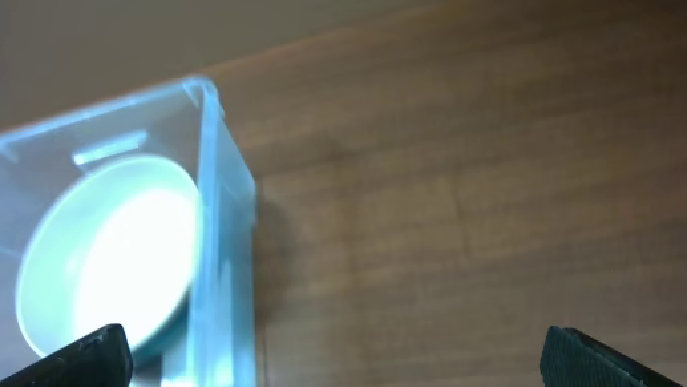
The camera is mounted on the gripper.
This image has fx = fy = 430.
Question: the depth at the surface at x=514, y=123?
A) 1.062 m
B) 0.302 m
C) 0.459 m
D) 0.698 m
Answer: C)

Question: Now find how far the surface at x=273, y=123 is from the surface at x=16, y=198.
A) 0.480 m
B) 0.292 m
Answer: B)

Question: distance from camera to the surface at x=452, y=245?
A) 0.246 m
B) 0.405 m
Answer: B)

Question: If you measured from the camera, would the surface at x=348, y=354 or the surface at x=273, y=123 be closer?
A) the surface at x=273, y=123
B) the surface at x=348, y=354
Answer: B)

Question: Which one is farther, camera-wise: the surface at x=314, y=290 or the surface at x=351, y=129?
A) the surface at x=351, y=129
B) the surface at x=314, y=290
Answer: A)

